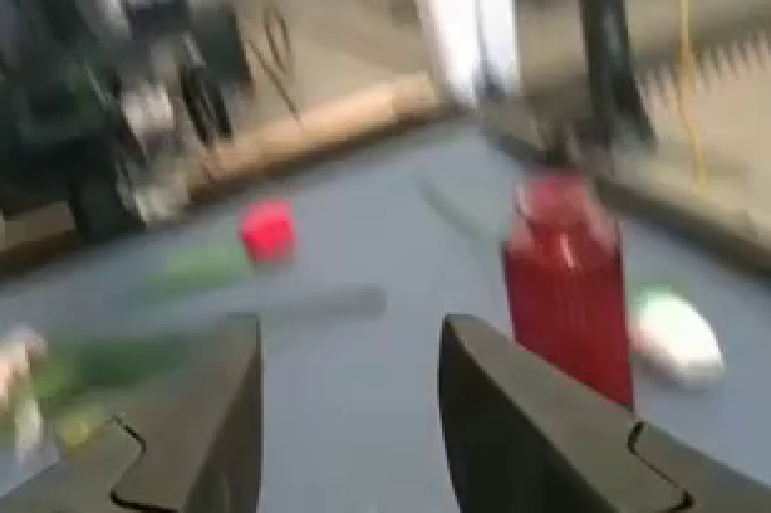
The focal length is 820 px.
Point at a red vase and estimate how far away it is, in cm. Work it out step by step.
Pixel: (563, 240)
Edge pixels: (509, 299), (624, 288)
Span in pixels = √((624 - 509)² + (299 - 288)²) = 116 px
Real span ≈ 4.9 cm
Depth = focal length × real span / span in pixels = 820 × 4.9 / 116 = 34.6 cm
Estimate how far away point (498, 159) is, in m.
0.739
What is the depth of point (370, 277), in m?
0.603
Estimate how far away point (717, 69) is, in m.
3.265
